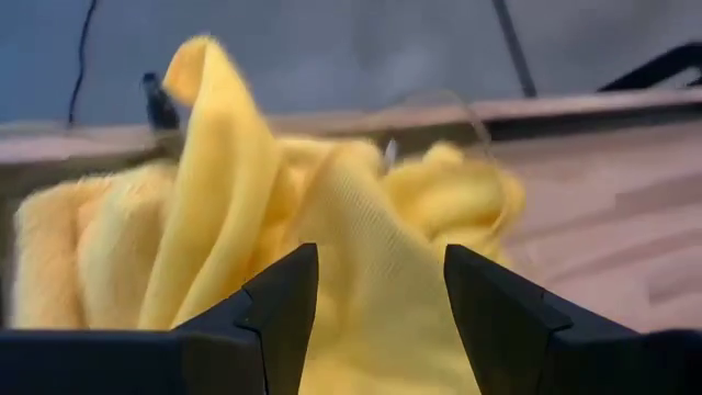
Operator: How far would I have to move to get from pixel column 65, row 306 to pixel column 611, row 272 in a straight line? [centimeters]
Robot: 43
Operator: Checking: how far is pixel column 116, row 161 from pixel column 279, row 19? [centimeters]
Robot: 94
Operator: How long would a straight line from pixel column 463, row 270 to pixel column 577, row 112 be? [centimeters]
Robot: 36
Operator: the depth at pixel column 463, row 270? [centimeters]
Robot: 9
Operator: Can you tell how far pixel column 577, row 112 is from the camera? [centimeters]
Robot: 36
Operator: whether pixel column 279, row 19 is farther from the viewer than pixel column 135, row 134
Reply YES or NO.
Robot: YES
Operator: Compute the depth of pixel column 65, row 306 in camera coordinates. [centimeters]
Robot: 17
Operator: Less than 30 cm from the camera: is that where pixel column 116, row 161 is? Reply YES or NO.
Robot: YES
